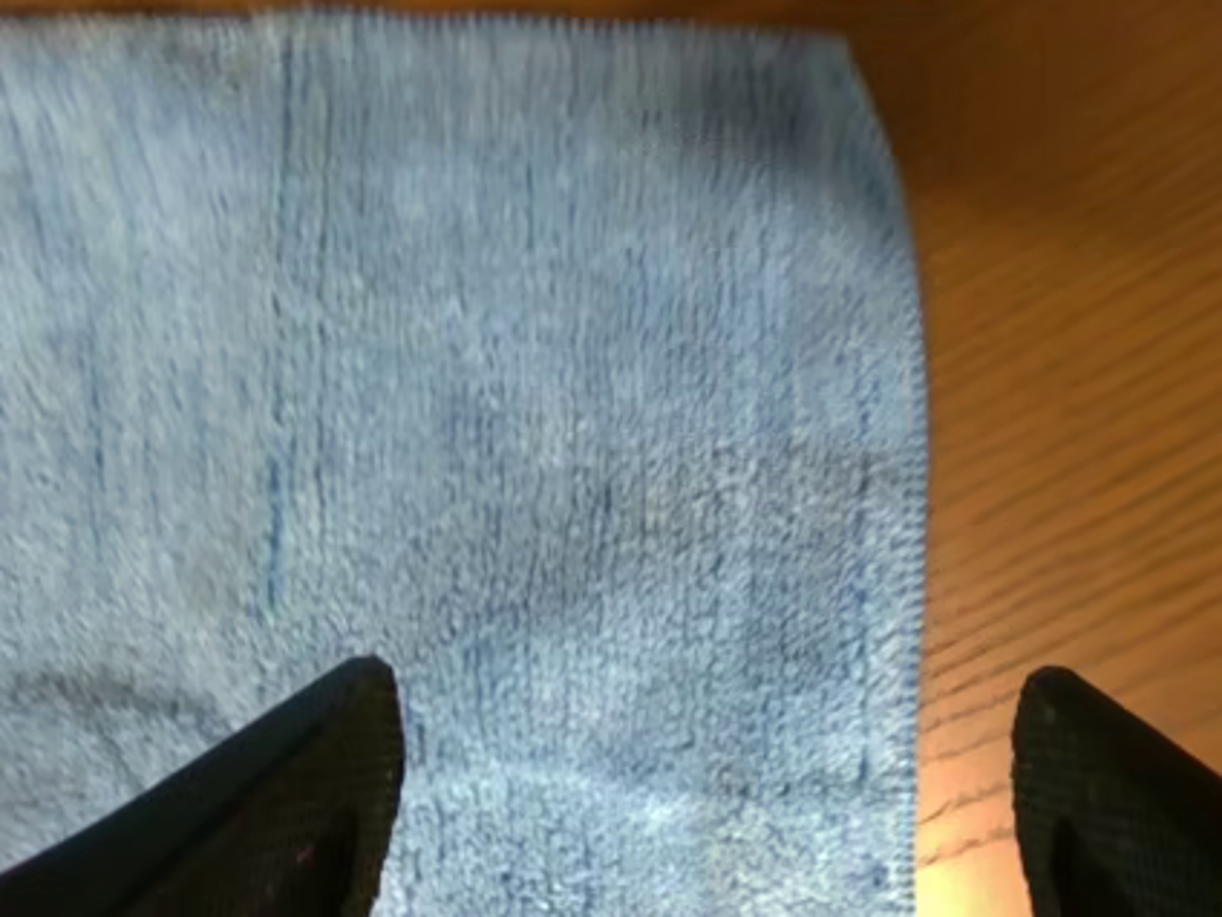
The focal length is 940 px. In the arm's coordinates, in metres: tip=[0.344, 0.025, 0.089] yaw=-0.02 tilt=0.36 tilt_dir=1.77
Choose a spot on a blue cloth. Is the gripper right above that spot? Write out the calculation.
Blue cloth: at (353, 335)
Spot straight below the gripper: (741, 523)
Gap right in the image ≈ -0.082 m
Gap up in the image ≈ 0.038 m
Image right, in the arm's axes = (cos(yaw), sin(yaw)) = (cos(-0.02), sin(-0.02)) = (1.000, -0.020)
Image up, in the arm's axes = (-sin(yaw), cos(yaw)) = (0.020, 1.000)
Move = gap right × image right + gap up × image up = -0.082 × (1.000, -0.020) + 0.038 × (0.020, 1.000) = (-0.081, 0.040) m
New position = tip + move = (0.344, 0.025) + (-0.081, 0.040) = (0.263, 0.065) m
Distance to move = √((-0.081)² + 0.040²) = 0.090 m
Lined up (within 0.02 m)? 0.090 ≥ 0.02, so no
